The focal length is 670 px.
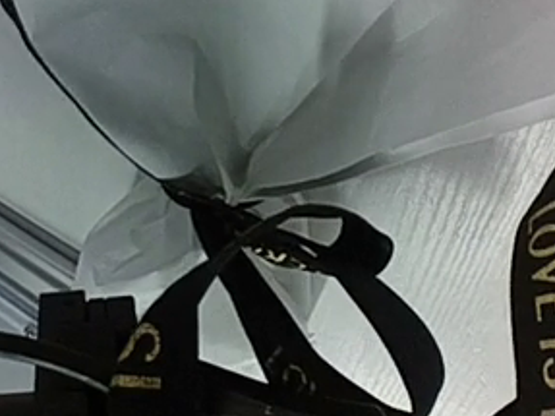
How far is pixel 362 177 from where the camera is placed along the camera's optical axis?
265 mm

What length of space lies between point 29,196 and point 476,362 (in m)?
0.265

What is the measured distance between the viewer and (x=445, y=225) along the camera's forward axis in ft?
0.851

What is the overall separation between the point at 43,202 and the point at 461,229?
240mm

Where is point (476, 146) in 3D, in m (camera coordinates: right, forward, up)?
(0.073, 0.236, 0.022)

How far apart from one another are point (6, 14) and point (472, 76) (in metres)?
0.231

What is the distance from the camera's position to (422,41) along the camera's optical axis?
21.1 cm

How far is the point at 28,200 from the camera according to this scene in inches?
14.99

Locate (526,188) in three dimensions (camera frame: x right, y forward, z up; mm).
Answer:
(92, 235, 6)

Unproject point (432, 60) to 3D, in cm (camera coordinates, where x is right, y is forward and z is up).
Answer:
(5.1, 21.2, 4.8)

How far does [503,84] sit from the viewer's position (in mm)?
209

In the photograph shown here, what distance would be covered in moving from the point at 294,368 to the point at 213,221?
5.7cm

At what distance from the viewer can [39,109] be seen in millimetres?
333

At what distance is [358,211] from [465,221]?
4.5 centimetres

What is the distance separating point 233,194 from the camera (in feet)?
0.752

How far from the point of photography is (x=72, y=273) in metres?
0.379

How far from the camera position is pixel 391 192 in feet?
0.861

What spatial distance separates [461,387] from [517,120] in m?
0.144
